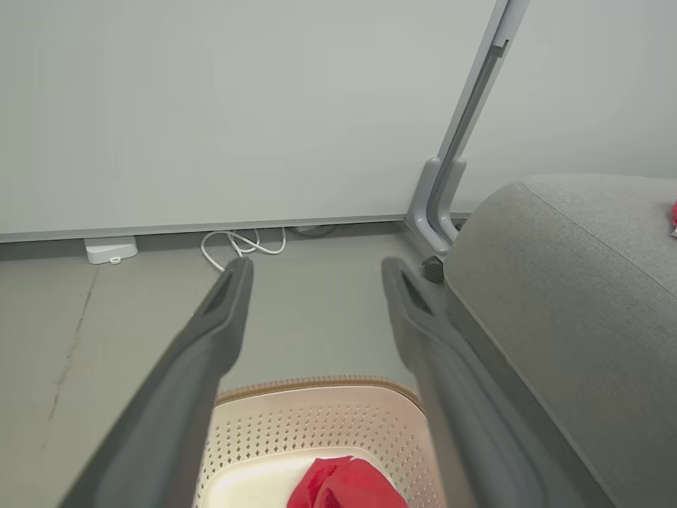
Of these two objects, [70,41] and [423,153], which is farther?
[423,153]

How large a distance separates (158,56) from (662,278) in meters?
0.713

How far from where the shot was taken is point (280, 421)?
42.4 centimetres

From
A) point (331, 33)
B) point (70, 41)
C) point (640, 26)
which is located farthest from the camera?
point (640, 26)

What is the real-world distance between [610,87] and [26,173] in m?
1.231

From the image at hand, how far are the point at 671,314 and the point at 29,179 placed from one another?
89.9 cm

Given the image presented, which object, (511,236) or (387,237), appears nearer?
(511,236)

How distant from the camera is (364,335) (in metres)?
0.665

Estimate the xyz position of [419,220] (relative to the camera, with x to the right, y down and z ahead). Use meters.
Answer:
(0.212, -0.087, 0.891)

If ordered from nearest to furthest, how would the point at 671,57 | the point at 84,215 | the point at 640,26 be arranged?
the point at 84,215 → the point at 640,26 → the point at 671,57

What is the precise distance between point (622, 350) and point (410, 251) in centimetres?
55.0

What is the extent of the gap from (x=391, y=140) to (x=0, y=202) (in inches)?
28.79

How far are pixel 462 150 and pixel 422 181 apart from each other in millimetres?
117

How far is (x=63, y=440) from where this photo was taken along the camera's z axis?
1.413 ft

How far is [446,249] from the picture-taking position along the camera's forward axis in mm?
833

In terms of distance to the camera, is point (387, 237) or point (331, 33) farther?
point (387, 237)

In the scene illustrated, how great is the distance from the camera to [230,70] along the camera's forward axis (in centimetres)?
53.9

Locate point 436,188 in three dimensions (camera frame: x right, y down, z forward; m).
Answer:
(0.252, -0.169, 0.877)

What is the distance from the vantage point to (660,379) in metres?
0.343

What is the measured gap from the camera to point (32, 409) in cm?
44.9

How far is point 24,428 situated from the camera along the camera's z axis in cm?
43.1

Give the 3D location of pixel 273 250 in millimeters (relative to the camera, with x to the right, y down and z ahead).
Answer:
(-151, -9, 805)

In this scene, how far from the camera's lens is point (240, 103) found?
578 millimetres
